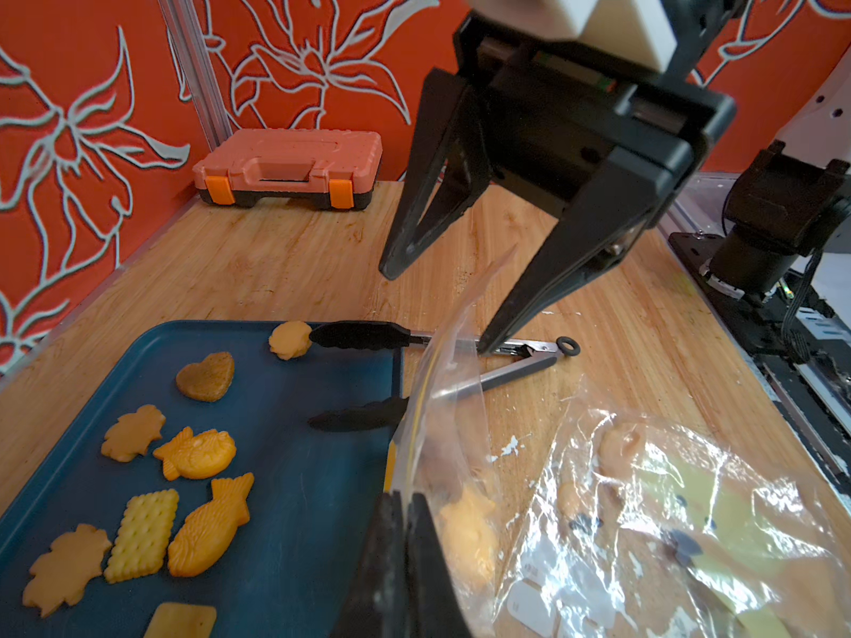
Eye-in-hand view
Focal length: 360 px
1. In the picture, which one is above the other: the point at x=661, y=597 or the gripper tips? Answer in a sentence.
In the picture, the gripper tips are above the point at x=661, y=597.
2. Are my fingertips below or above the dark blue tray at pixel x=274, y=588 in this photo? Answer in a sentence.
In the photo, the fingertips are above the dark blue tray at pixel x=274, y=588.
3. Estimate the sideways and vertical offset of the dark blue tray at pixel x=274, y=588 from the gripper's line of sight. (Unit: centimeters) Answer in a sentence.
Shift 8.2 cm left and 15.8 cm down.
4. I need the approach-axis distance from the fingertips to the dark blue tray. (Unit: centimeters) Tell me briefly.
Approx. 6.2 cm.
